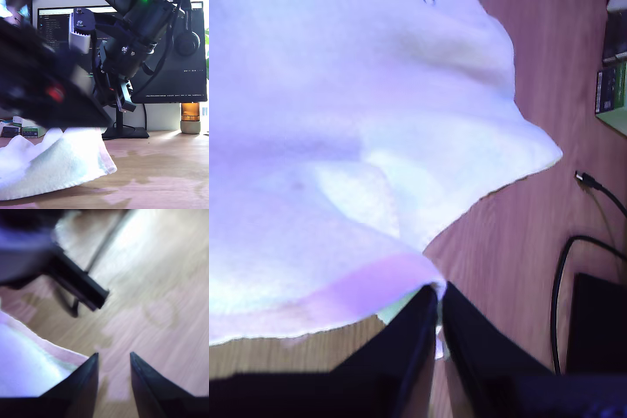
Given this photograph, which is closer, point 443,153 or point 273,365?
point 273,365

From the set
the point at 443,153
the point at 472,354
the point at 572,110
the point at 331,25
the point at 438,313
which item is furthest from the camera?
the point at 572,110

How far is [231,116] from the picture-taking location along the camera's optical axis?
174 mm

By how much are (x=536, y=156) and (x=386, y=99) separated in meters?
0.11

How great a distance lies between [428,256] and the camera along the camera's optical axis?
0.25 m

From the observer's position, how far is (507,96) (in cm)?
27.9

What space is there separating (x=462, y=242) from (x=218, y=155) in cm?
15.8

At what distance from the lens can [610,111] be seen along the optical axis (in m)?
0.38

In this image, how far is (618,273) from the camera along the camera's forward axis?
1.312ft

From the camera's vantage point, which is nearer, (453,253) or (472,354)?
(472,354)

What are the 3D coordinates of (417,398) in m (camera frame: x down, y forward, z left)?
(0.044, 0.091, 0.000)

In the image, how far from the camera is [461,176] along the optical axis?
0.24 m

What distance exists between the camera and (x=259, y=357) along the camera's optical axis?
0.19 m

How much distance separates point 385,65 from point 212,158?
105 mm

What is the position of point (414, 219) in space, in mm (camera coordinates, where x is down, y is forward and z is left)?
(6, 229, 2)

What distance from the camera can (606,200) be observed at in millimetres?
395

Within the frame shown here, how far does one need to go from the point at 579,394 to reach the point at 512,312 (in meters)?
0.25

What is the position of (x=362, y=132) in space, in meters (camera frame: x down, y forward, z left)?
(-0.039, 0.205, 0.029)

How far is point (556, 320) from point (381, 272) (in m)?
0.24

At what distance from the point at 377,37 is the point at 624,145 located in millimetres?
323

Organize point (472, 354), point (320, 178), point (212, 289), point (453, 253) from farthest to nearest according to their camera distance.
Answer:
point (453, 253)
point (320, 178)
point (212, 289)
point (472, 354)

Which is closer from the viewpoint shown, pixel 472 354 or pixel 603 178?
pixel 472 354

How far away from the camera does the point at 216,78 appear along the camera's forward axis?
0.17 m
